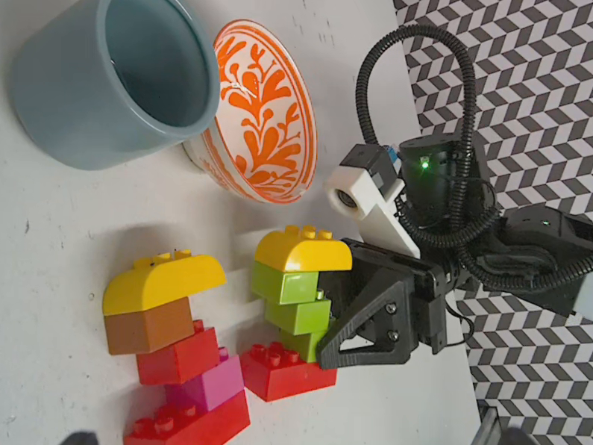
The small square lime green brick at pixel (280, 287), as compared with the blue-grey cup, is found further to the right in the image.
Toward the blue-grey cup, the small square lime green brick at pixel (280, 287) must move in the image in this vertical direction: up.
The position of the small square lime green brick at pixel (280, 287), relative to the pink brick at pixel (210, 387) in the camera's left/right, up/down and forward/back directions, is 1.6 inches to the right, 1.7 inches up and 1.7 inches forward.
